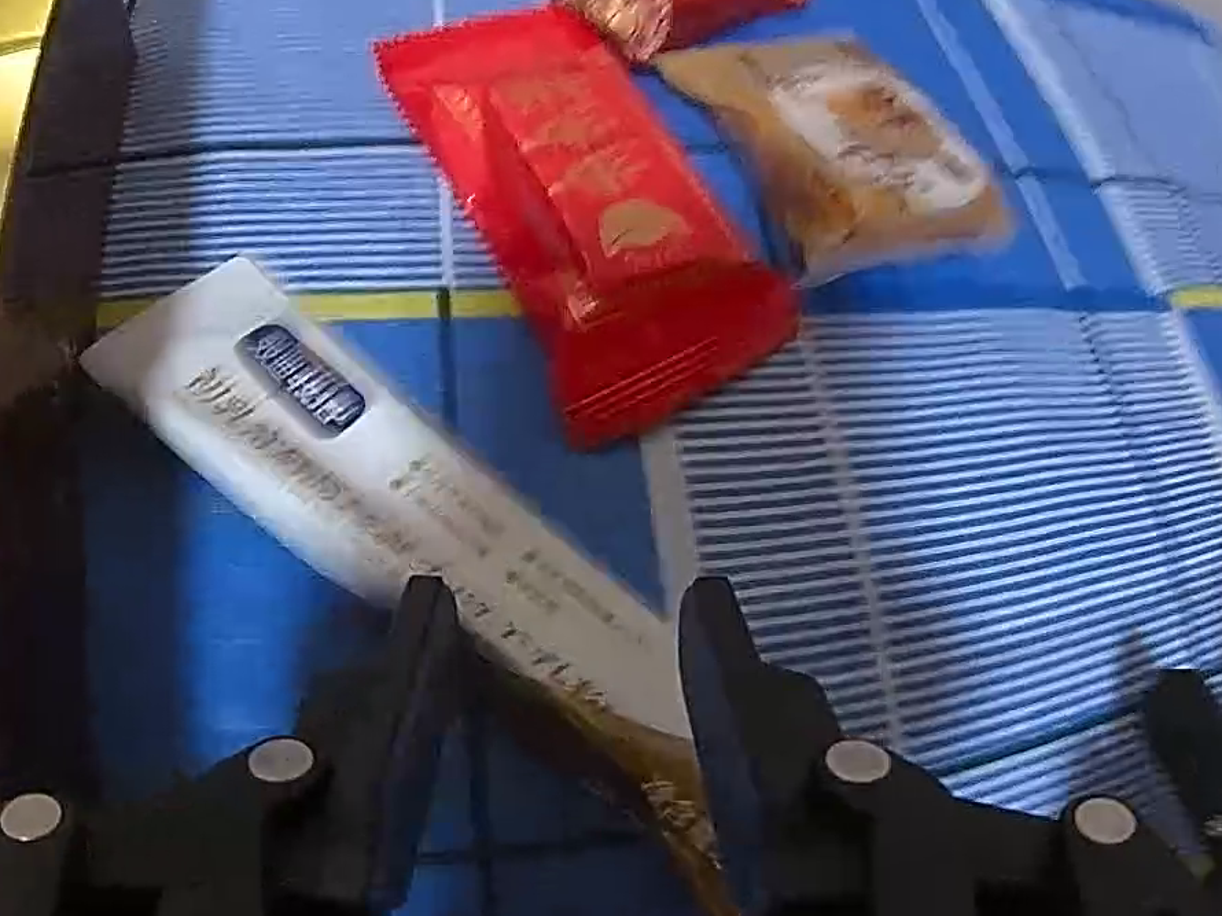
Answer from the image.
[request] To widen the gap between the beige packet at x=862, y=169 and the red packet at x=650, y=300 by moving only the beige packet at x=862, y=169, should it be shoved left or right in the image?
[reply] right
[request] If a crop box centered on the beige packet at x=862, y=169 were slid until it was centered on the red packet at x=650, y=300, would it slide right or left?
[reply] left
